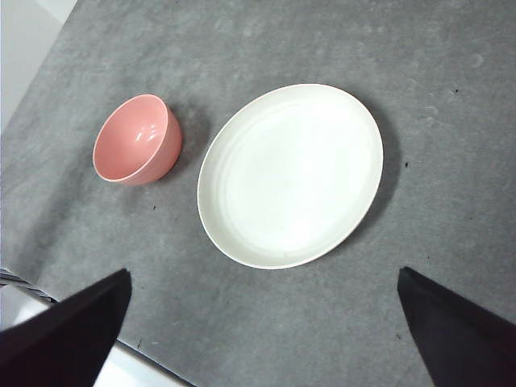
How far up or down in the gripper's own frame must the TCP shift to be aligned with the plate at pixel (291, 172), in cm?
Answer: Down: 4.6 centimeters.
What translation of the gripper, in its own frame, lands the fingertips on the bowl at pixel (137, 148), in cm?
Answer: Left: 17.4 centimeters, then down: 5.3 centimeters, then forward: 38.4 centimeters.
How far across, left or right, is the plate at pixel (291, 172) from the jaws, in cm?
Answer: Right: 2.8 centimeters.
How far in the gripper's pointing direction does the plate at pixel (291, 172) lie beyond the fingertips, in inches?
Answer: 10.1 inches.
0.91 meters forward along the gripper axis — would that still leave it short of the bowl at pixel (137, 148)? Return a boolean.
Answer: False
